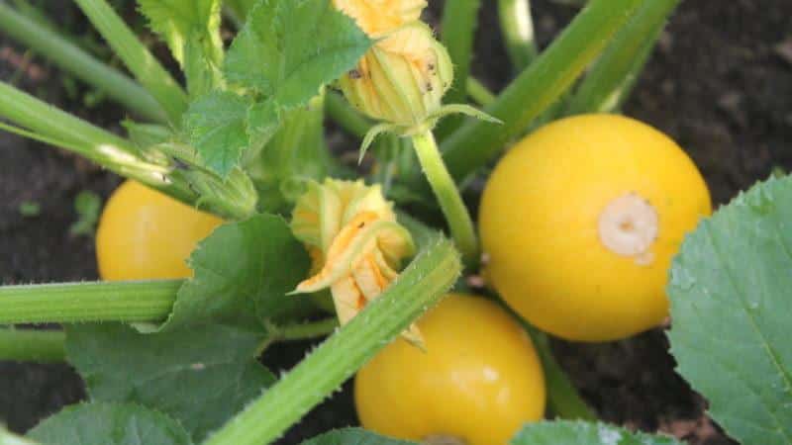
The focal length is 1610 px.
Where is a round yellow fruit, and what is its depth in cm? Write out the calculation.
Pixel: (590, 225)
Opposite edges: (535, 324), (645, 125)
Size in the image = sqrt((645 - 535)^2 + (324 - 125)^2) = 227 px
Real size: about 10.0 cm
Depth = focal length * real size / size in the image = 1610 * 10.0 / 227 = 70.9 cm
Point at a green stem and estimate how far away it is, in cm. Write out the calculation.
Pixel: (447, 196)
Opposite edges: (420, 134), (475, 263)
Size in the image = sqrt((475 - 420)^2 + (263 - 134)^2) = 140 px
Real size: about 6.0 cm
Depth = focal length * real size / size in the image = 1610 * 6.0 / 140 = 69.0 cm
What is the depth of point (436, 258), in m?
0.649
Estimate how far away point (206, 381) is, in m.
0.701
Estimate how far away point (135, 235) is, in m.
0.755
